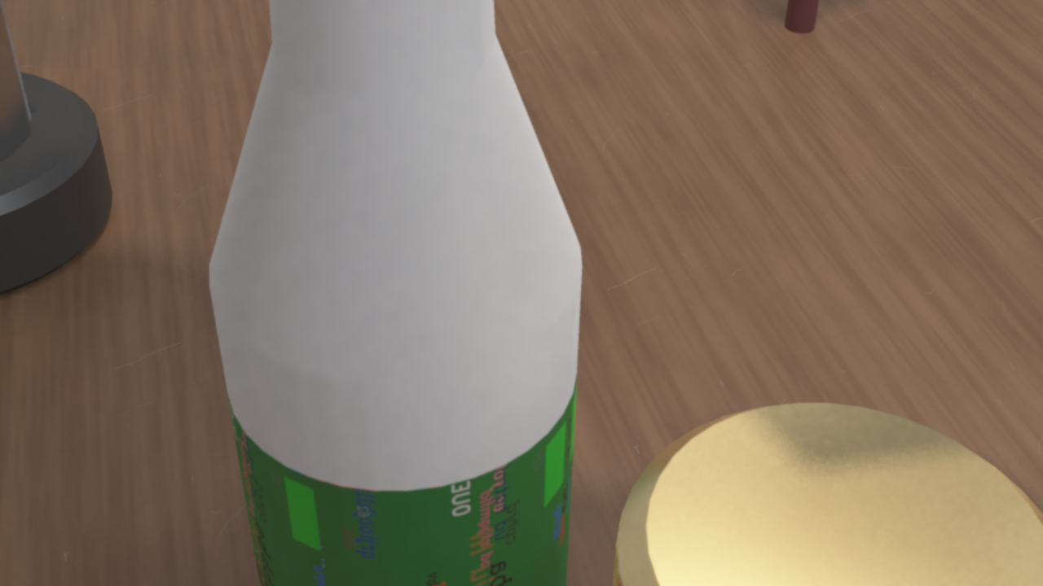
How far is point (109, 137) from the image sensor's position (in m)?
0.502

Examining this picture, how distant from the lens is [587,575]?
1.120 ft

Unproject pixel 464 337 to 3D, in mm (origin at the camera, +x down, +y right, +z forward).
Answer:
(6, -8, 194)

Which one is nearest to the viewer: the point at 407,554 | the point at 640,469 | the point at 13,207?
the point at 407,554

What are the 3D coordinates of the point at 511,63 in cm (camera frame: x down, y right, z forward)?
(-9.5, -0.4, 55.1)

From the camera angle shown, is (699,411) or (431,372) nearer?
(431,372)

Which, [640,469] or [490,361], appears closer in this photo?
[490,361]

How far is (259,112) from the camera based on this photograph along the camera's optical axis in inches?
7.59

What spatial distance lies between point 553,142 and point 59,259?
0.182m

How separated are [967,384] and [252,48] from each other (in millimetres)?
320

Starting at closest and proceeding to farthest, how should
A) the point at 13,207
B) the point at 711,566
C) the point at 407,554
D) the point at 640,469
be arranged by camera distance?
the point at 711,566
the point at 407,554
the point at 640,469
the point at 13,207

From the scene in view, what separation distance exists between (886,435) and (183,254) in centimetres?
29.4

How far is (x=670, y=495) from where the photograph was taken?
0.650 feet

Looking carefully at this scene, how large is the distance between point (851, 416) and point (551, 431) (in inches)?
1.89

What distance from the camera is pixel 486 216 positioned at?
19.1cm

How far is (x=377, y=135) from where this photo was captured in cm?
18.2

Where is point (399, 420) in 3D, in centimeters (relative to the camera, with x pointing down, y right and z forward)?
(1.9, -1.8, 19.8)

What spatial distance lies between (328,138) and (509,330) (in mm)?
39

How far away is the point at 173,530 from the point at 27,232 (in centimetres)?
12.2

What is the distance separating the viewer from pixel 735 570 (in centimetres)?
18.7

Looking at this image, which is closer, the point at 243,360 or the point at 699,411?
the point at 243,360

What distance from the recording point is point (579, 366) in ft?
1.326

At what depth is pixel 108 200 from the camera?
45.7 centimetres
